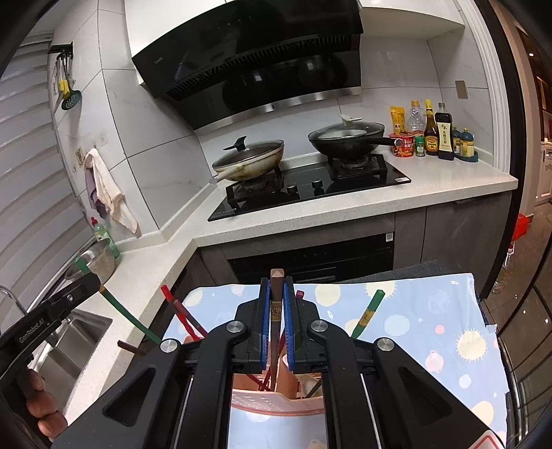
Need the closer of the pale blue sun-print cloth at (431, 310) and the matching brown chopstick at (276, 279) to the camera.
matching brown chopstick
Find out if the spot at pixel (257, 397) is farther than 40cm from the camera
no
